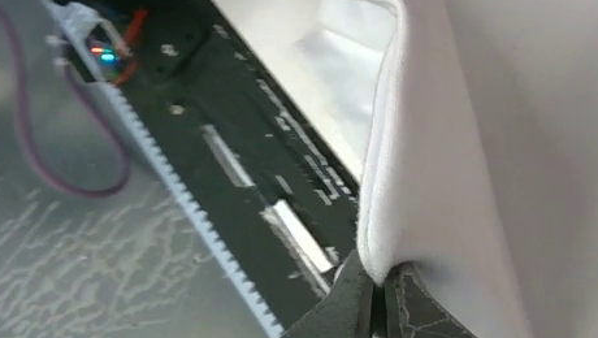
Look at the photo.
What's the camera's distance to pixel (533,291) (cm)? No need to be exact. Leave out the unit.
36
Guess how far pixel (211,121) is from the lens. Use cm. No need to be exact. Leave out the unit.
50
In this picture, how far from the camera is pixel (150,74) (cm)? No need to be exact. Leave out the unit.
53
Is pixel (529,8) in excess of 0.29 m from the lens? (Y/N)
Y.
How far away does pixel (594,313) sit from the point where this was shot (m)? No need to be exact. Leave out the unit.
0.34
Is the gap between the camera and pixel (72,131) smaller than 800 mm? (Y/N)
Y.
